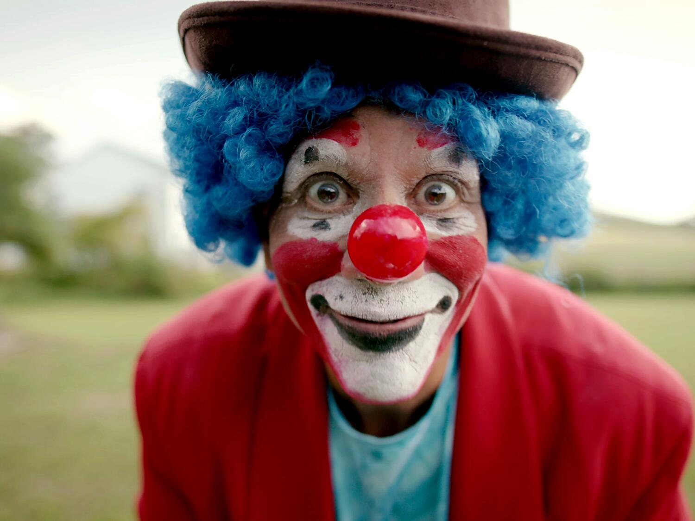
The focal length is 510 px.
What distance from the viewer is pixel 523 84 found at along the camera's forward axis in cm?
118

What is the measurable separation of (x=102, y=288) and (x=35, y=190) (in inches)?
187

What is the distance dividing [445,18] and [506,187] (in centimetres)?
46

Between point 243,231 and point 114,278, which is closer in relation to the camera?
point 243,231

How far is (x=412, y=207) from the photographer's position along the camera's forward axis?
3.89 ft

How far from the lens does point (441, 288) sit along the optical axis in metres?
1.20

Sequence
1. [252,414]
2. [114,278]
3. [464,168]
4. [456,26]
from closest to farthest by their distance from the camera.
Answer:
[456,26] → [464,168] → [252,414] → [114,278]

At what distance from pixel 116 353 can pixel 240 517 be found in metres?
4.98

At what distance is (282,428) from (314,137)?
808mm

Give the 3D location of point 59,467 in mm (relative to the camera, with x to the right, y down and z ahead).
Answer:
(-1844, 1327, 3248)

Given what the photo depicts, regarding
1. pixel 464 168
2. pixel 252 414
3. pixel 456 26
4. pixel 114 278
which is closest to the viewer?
pixel 456 26

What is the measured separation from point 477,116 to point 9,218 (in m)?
6.12

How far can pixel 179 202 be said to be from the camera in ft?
5.24

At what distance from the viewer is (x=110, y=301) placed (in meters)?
9.76

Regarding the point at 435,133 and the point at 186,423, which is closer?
the point at 435,133

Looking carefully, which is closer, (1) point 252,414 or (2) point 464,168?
(2) point 464,168

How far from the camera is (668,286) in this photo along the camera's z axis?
993 cm

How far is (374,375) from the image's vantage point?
1.16m

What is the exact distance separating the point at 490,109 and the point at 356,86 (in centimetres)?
33

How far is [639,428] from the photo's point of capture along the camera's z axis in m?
1.35

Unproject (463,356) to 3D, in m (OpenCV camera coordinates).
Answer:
(0.33, 0.27, 1.45)

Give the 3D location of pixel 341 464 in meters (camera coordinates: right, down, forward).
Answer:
(-0.02, 0.59, 1.47)

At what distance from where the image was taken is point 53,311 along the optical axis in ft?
27.7
